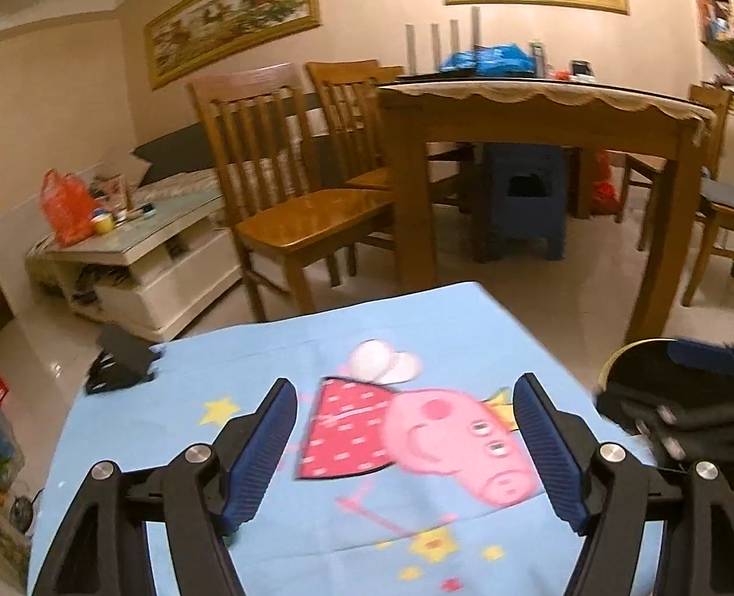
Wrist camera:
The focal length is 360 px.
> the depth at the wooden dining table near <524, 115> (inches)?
Maybe 26.5 inches.
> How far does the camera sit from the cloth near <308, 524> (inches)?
Roughly 9.7 inches.
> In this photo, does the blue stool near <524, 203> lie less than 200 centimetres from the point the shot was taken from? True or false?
True
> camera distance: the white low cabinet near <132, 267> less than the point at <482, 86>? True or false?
False
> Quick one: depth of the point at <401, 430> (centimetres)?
It's roughly 31.6 centimetres from the lens.
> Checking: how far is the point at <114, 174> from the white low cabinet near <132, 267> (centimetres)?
Roughly 245.2 centimetres in a straight line.
